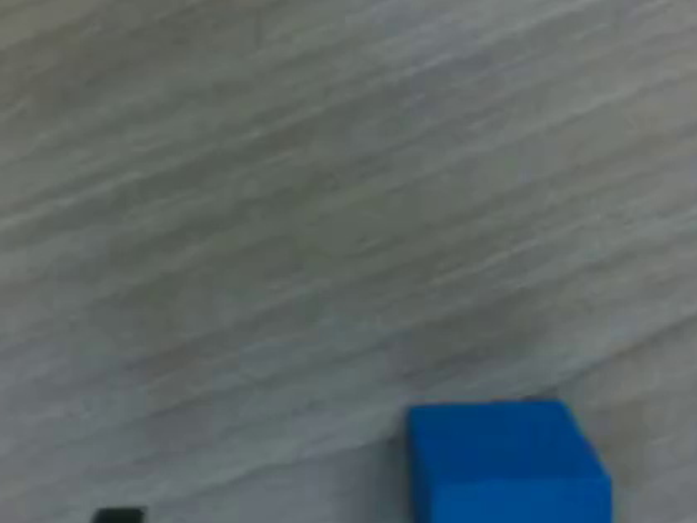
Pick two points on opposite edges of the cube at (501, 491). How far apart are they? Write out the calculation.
Actual span ≈ 3.0 cm
Endpoints: (412, 491), (611, 491)
Apparent span = 611 - 412 = 199 px
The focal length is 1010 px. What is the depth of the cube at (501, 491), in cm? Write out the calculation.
Distance from the camera = focal length × actual span / apparent span = 1010 × 3.0 / 199 = 15.2 cm
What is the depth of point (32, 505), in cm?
17.9
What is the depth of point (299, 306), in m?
0.168
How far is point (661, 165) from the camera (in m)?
0.159
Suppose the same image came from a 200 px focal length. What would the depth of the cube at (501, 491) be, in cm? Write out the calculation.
Distance from the camera = focal length × actual span / apparent span = 200 × 3.0 / 199 = 3.0 cm
